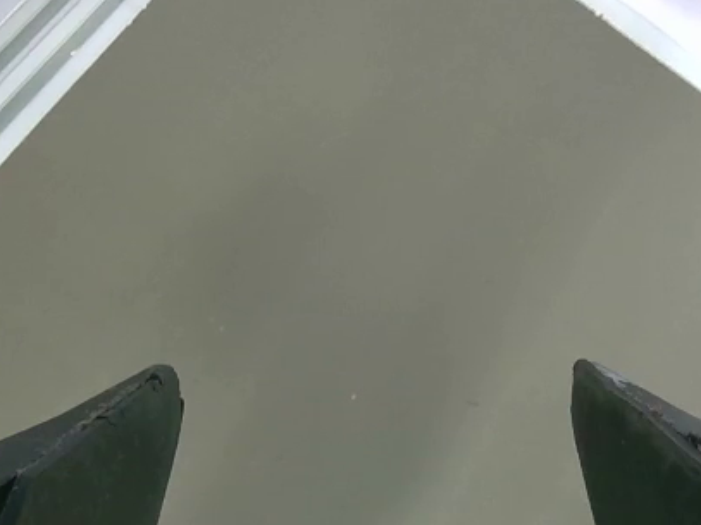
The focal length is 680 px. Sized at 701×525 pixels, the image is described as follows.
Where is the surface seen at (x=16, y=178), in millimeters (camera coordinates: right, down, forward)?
(-163, -41, 333)

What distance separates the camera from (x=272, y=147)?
358 millimetres

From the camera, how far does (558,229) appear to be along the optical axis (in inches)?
14.69

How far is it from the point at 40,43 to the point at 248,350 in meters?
0.196

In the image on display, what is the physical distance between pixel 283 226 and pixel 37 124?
133 mm

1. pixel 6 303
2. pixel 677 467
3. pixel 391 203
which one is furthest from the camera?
pixel 391 203

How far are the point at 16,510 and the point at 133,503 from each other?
0.130 feet

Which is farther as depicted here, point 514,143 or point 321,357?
point 514,143

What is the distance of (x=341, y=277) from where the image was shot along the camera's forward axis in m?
0.346

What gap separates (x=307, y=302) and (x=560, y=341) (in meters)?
0.137

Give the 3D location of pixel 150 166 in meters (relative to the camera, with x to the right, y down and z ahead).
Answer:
(-0.101, -0.048, 0.345)

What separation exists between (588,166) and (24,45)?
31.4 cm

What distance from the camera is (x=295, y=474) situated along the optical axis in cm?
31.7

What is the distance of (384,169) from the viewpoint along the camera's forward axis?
1.197ft

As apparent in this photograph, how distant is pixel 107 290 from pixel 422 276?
0.516 ft

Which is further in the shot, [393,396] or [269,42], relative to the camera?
[269,42]

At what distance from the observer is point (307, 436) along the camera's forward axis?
0.323 m

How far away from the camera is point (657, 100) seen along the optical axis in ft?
1.337

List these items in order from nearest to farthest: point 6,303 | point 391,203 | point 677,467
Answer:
point 677,467
point 6,303
point 391,203

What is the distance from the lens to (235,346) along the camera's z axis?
0.328m

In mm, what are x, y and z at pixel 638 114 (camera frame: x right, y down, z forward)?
(173, -89, 402)

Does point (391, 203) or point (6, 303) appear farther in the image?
point (391, 203)

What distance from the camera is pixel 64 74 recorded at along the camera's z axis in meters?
0.353
